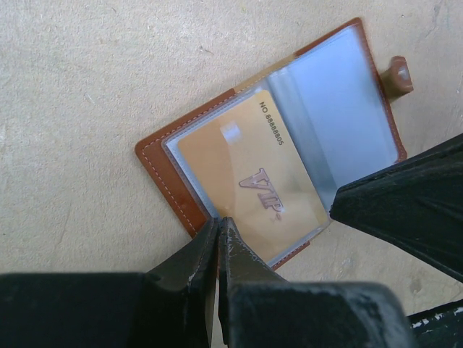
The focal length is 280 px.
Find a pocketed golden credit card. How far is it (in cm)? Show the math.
Location: (241, 156)
Endpoints: (220, 115), (298, 240)
Span in the image = √((298 - 220)² + (240 - 115)²) = 147 px
Actual span ≈ 8.6 cm
Depth = focal length · actual span / span in the image = 280 · 8.6 / 147 = 16.4 cm
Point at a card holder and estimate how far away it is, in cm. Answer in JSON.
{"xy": [325, 90], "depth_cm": 17.2}
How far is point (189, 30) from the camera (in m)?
0.144
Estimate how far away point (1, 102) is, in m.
0.117
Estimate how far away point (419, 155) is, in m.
0.119
